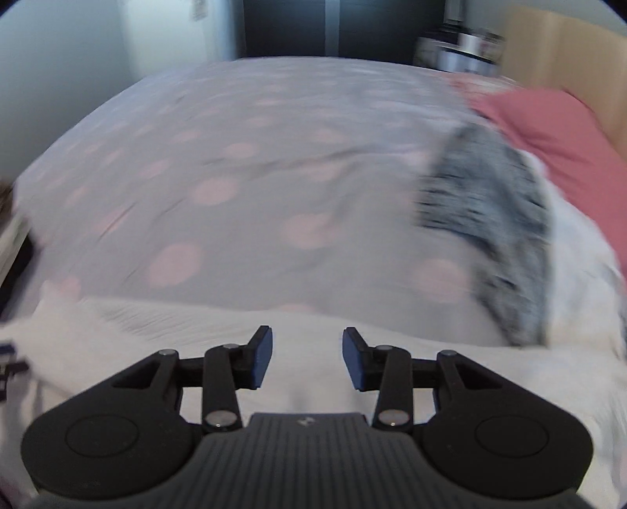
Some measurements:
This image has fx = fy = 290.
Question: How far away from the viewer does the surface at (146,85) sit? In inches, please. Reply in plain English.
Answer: The estimated depth of the surface at (146,85) from the camera is 41.2 inches.

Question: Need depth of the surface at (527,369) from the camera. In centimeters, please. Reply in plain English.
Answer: Relative to the camera, the surface at (527,369) sits at a depth of 21.8 centimeters.

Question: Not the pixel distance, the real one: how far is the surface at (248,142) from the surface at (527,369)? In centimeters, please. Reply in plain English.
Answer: The Euclidean distance from the surface at (248,142) to the surface at (527,369) measures 59.3 centimeters.

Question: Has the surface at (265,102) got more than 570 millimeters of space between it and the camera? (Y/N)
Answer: Y

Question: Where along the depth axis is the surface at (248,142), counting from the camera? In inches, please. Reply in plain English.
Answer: The distance from the camera to the surface at (248,142) is 21.8 inches.

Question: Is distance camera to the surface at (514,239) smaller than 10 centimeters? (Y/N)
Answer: N

